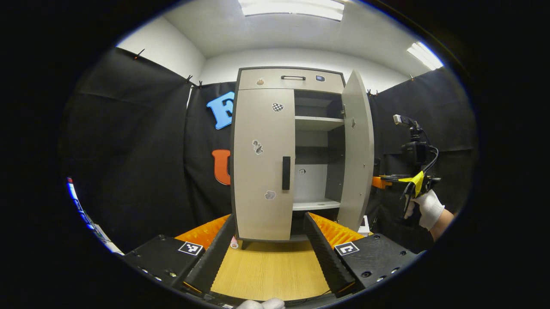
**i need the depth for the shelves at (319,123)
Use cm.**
That's 59.6 centimetres.

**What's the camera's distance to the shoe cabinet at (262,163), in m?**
0.540 metres or so.

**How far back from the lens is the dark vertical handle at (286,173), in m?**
0.529 metres or so.

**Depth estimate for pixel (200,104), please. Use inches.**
Depth: 39.1 inches.

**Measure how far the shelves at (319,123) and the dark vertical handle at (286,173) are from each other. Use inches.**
It's about 12.0 inches.

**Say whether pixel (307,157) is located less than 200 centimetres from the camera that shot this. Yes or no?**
Yes

